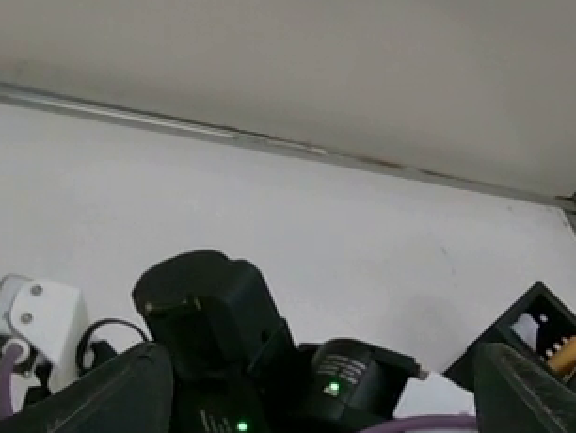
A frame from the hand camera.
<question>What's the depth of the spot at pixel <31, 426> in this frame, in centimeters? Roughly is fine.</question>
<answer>10 centimeters</answer>
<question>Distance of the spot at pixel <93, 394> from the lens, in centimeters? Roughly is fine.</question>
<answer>11 centimeters</answer>
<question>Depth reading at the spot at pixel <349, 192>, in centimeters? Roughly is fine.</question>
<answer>89 centimeters</answer>
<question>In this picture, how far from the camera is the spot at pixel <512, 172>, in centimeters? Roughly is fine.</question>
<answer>105 centimeters</answer>
